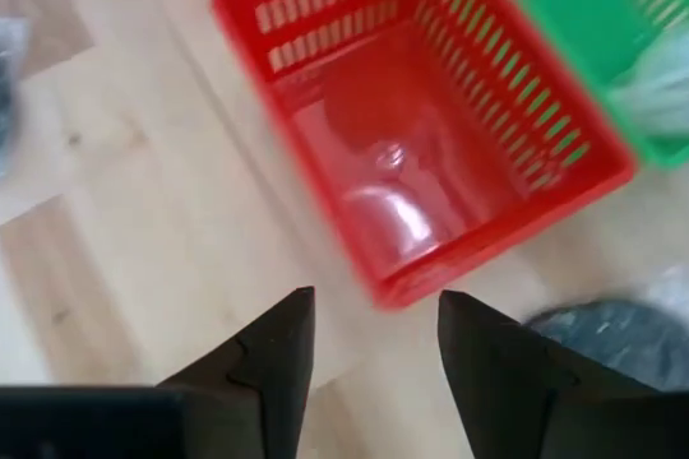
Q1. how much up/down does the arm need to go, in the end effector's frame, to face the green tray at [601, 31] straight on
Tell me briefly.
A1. Offset is 8.0 cm up.

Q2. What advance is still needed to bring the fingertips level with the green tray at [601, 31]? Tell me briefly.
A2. Roughly 15.9 cm ahead of the tips.

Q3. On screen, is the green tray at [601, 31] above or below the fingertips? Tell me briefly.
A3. The green tray at [601, 31] appears above the fingertips in the photo.

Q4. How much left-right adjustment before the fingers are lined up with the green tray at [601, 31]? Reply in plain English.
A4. 13.7 cm right to line up with the green tray at [601, 31].

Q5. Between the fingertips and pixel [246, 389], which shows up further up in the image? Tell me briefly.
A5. In the image, the fingertips appear further up.

